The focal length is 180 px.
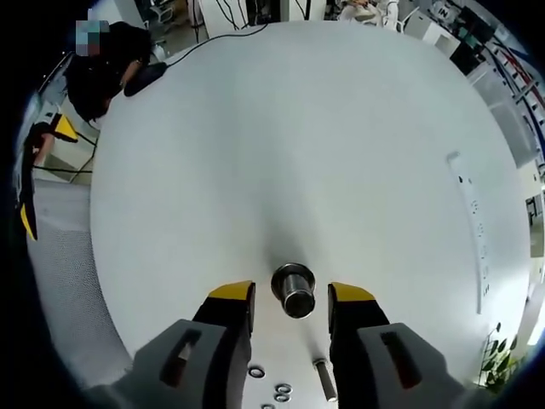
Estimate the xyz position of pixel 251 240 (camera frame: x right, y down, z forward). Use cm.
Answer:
(-2.8, 3.1, 16.4)

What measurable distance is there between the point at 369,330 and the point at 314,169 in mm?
152

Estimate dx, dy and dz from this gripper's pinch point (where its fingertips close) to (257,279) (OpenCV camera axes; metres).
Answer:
(-0.026, 0.005, 0.031)

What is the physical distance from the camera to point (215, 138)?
187 mm

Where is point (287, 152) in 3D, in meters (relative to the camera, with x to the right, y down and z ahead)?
(0.006, -0.056, 0.181)

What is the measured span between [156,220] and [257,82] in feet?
0.72

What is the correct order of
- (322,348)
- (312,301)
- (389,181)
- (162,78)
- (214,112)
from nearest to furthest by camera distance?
(312,301), (322,348), (389,181), (214,112), (162,78)

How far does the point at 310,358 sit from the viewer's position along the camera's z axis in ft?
0.45

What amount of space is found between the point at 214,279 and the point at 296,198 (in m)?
0.11

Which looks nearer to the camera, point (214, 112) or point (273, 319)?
point (273, 319)

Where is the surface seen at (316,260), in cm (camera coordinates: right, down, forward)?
(3.2, 4.9, 16.0)

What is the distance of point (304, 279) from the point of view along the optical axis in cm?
11.8

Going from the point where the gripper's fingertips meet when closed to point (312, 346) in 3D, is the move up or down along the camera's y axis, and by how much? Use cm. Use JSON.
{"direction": "down", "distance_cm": 7.9}

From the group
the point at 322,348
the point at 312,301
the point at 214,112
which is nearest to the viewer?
the point at 312,301

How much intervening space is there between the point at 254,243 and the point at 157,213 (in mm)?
119

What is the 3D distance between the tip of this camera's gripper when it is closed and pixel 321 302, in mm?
51

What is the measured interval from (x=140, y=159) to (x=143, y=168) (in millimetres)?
18

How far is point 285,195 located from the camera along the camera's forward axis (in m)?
0.17

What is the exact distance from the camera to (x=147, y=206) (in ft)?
0.56

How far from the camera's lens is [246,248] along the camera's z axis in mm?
162

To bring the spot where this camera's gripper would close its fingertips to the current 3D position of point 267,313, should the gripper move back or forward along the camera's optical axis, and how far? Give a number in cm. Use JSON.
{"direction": "forward", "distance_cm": 2.4}

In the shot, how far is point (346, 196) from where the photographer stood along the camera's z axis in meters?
0.17

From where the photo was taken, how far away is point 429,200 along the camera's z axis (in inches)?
6.68

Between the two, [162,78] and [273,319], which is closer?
[273,319]

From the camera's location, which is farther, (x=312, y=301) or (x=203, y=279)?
(x=203, y=279)

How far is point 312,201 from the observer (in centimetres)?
17.1

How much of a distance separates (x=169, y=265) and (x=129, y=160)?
0.543 ft
